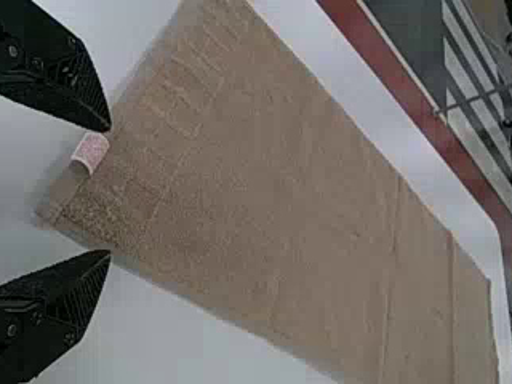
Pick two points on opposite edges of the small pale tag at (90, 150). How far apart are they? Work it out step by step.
True size ≈ 1.8 cm
Endpoints: (80, 144), (101, 158)
Size in the image = √((101 − 80)² + (158 − 144)²) = 25 px
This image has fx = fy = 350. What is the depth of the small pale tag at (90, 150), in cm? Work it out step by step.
Distance from the camera = focal length × true size ÷ size in the image = 350 × 1.8 ÷ 25 = 25.2 cm
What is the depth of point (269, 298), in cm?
35.1
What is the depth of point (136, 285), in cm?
27.4
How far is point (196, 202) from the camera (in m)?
0.319
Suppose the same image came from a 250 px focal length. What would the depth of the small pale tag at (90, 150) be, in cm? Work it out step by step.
Distance from the camera = focal length × true size ÷ size in the image = 250 × 1.8 ÷ 25 = 18.0 cm
